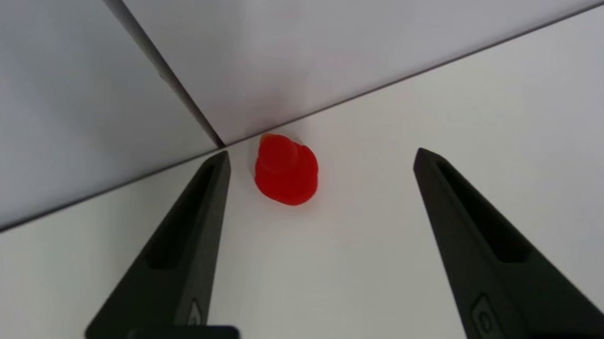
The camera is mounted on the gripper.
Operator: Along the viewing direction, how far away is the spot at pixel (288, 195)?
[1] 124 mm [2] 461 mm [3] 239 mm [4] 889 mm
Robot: 3
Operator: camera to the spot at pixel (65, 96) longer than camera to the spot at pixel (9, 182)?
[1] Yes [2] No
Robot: 2
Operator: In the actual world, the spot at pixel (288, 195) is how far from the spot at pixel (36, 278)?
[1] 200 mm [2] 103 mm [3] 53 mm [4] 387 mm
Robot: 1
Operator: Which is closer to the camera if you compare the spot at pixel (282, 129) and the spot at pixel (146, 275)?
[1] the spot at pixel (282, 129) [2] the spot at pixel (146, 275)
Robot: 2
